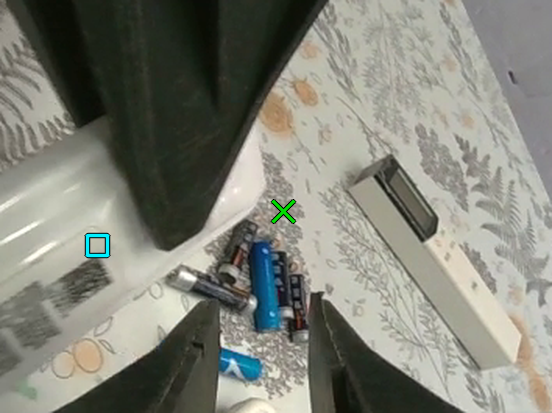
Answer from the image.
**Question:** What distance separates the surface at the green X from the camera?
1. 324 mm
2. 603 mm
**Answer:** 1

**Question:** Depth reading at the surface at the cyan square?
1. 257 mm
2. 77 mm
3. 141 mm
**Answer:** 3

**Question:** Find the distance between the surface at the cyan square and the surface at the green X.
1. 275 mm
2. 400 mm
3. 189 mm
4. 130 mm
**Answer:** 3

